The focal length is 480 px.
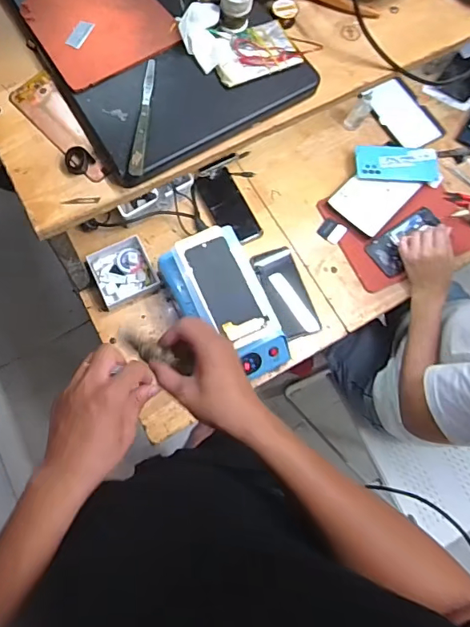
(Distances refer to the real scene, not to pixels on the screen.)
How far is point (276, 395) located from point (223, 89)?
3.590 feet

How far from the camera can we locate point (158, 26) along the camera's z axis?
1.613ft

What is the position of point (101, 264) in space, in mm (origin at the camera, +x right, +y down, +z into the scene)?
(-248, -95, 836)

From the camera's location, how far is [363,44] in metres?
0.541

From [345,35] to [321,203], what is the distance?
38.7 centimetres

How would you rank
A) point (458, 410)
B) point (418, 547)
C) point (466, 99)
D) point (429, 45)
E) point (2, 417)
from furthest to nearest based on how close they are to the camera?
point (2, 417)
point (466, 99)
point (458, 410)
point (429, 45)
point (418, 547)

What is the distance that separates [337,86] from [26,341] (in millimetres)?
1242

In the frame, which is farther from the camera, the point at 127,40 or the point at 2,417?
the point at 2,417

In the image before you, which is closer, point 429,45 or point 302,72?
point 302,72

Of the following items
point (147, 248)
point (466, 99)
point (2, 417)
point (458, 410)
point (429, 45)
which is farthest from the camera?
point (2, 417)

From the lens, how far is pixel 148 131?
1.543 feet

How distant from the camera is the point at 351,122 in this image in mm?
936

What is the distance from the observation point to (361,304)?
0.900 metres

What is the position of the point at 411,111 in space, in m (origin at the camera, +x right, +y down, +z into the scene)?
(0.349, -0.416, 0.969)

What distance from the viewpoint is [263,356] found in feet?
2.631

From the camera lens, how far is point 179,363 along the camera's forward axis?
542mm

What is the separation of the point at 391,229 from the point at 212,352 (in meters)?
0.547

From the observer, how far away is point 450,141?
38.12 inches

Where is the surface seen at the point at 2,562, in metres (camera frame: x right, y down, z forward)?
(-0.199, 0.205, 0.411)

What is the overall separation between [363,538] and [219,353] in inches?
7.90

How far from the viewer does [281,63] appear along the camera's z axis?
0.497 meters

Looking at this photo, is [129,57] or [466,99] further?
[466,99]

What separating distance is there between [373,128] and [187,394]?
713 mm
